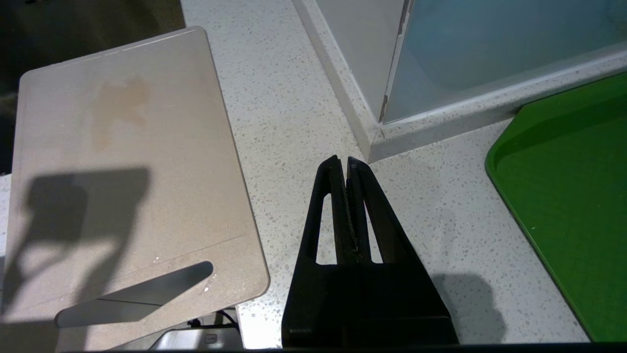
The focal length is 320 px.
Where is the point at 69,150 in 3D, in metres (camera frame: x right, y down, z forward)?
(-0.283, -0.032, 0.364)

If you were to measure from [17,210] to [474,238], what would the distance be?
18.56 inches

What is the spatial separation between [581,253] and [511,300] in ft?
0.272

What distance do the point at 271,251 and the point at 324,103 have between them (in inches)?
7.32

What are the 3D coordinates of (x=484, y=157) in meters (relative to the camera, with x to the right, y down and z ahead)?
(0.184, -0.023, 0.340)

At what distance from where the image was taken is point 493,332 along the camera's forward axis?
27.0 cm

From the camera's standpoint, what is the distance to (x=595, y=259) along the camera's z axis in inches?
11.28

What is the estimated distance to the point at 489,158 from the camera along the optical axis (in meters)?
0.330

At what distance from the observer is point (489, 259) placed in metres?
0.295

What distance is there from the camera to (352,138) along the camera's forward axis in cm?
35.7

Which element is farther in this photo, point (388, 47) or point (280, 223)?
point (280, 223)

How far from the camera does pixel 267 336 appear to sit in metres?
0.276

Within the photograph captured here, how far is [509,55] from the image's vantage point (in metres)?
0.300

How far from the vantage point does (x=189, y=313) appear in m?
0.284

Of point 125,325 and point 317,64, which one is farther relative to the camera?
point 317,64

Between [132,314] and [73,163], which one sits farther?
[73,163]

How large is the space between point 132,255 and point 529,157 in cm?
42.1
